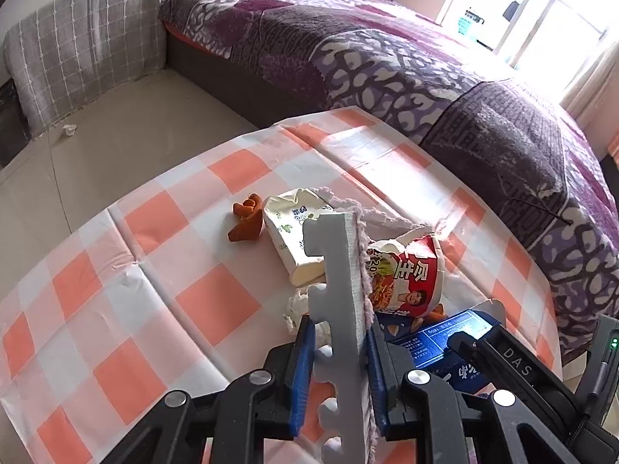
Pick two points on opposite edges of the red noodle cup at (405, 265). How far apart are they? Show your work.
Real size: about 6.8 cm
Edges: (403, 234), (409, 315)
Size in the image = sqrt((409 - 403)^2 + (315 - 234)^2) = 81 px
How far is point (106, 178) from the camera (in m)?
0.52
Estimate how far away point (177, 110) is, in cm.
70.6
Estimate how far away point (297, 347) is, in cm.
9.1
